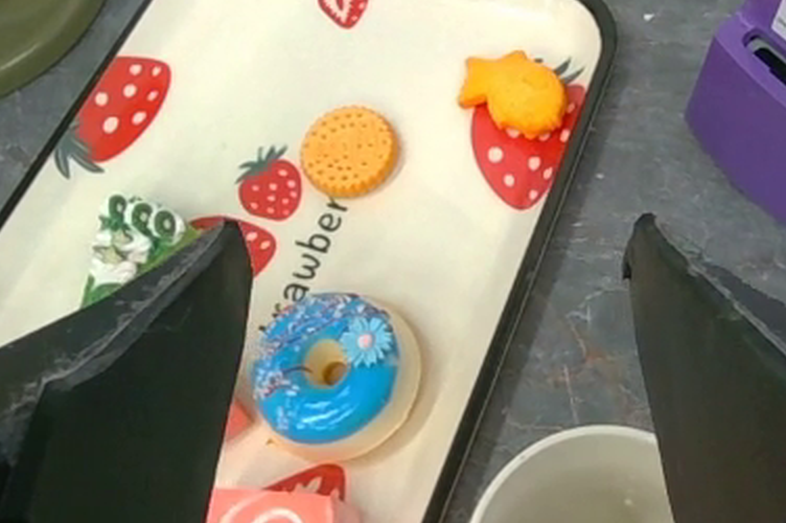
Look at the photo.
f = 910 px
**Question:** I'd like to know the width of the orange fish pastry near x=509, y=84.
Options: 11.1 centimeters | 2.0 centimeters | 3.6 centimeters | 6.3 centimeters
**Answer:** 3.6 centimeters

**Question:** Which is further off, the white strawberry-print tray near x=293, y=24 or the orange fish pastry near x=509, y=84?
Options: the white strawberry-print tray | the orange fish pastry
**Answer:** the white strawberry-print tray

